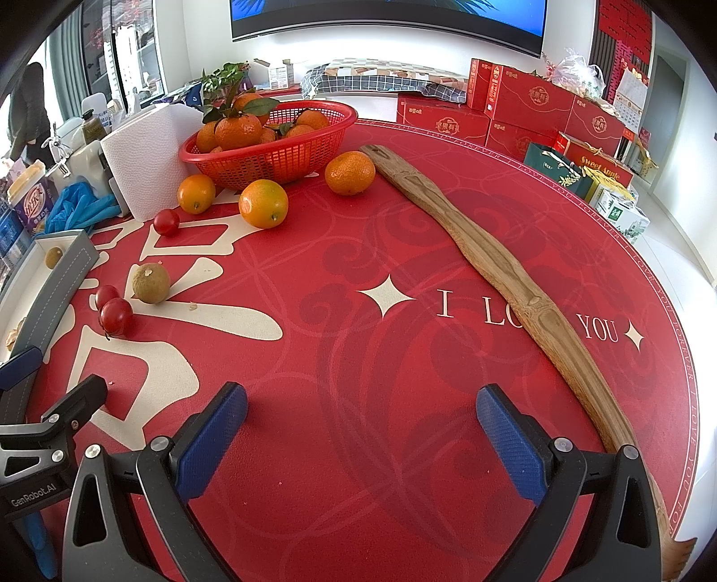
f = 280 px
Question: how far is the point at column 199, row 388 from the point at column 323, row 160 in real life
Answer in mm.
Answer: 198

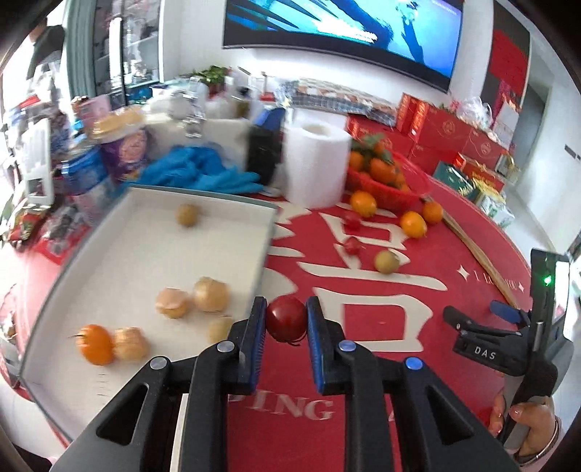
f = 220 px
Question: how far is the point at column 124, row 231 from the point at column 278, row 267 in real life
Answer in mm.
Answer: 200

